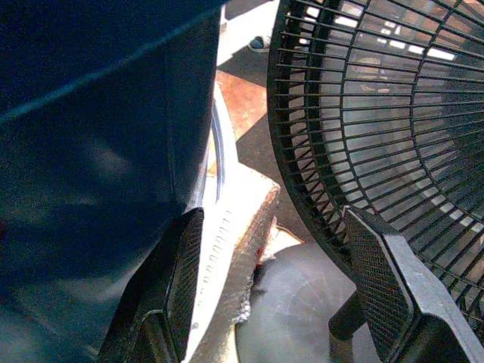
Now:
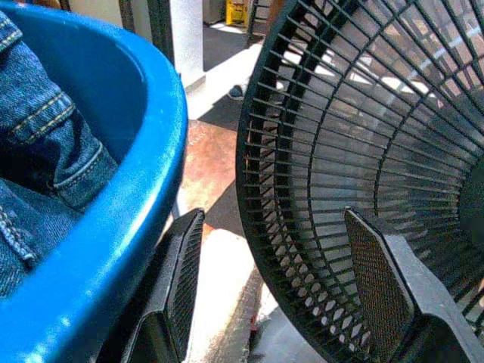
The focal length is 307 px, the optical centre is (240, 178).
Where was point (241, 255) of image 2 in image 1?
[254, 188]
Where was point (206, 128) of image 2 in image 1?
[225, 77]
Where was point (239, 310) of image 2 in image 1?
[247, 238]
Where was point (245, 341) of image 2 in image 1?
[250, 272]
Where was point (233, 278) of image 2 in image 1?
[244, 207]
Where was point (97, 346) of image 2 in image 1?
on the gripper
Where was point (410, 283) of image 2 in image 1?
on the gripper
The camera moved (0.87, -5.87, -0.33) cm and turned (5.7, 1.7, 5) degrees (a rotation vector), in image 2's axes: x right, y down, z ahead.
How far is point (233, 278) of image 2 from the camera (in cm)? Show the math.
Match in image 1: (244, 207)
Lens distortion: small
Corrected for the turn = (244, 207) rotated by (-5.7, -1.7, -5) degrees = (239, 238)
Shift in y = 238 - 278 = -40 px
Pixels from centre = 238 - 178 = 60 px
Depth = (focal length * move down - pixels from centre * move ahead) / shift = (307 * (-5.87) - 60 * (-0.33)) / (-40) = (-1802.09 - (-19.8)) / (-40) = -1782.29 / (-40) = 44.6 cm
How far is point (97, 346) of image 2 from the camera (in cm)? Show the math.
Match in image 1: it moves with the camera, so can't triangulate
Depth: about 6.0 cm
